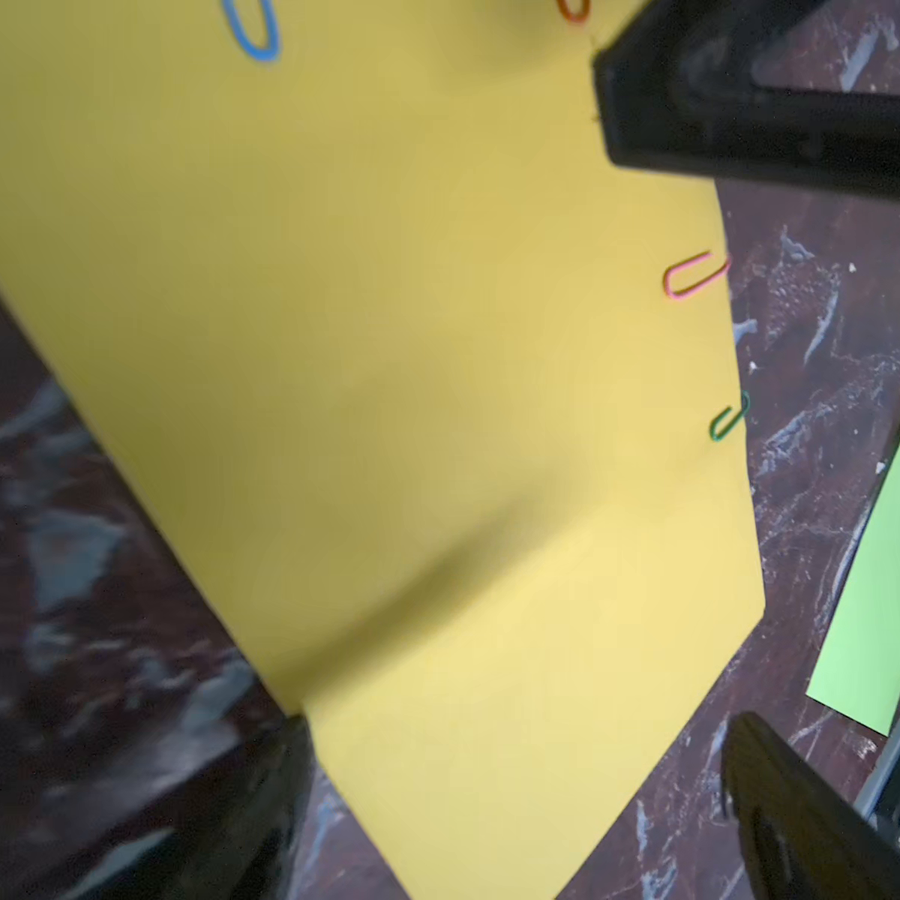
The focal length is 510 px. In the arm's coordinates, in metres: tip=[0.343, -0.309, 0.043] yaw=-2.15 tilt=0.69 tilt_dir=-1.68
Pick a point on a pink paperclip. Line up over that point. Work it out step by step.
Pink paperclip: pixel (696, 274)
Spot straight below the gripper: (453, 665)
Offset right in the image: about 0.080 m
Offset up in the image: about 0.087 m
Image right, in the arm's axes = (cos(yaw), sin(yaw)) = (cos(-2.15), sin(-2.15)) = (-0.547, -0.837)
Image up, in the arm's axes = (-sin(yaw), cos(yaw)) = (0.837, -0.547)
Move = offset right * image right + offset up * image up = 0.080 * (-0.547, -0.837) + 0.087 * (0.837, -0.547) = (0.029, -0.115) m
New position = tip + move = (0.343, -0.309) + (0.029, -0.115) = (0.372, -0.424) m
Length of the move = sqrt(0.029^2 + (-0.115)^2) = 0.119 m
Lined up before moving (within 0.02 m)? 0.119 >= 0.02, so no
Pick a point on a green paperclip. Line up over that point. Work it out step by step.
Green paperclip: pixel (730, 417)
Spot straight below the gripper: (453, 665)
Offset right in the image: about 0.103 m
Offset up in the image: about 0.047 m
Image right, in the arm's axes = (cos(yaw), sin(yaw)) = (cos(-2.15), sin(-2.15)) = (-0.547, -0.837)
Image up, in the arm's axes = (-sin(yaw), cos(yaw)) = (0.837, -0.547)
Move = offset right * image right + offset up * image up = 0.103 * (-0.547, -0.837) + 0.047 * (0.837, -0.547) = (-0.017, -0.112) m
New position = tip + move = (0.343, -0.309) + (-0.017, -0.112) = (0.326, -0.421) m
Length of the move = sqrt((-0.017)^2 + (-0.112)^2) = 0.113 m
Lined up before moving (within 0.02 m)? 0.113 >= 0.02, so no
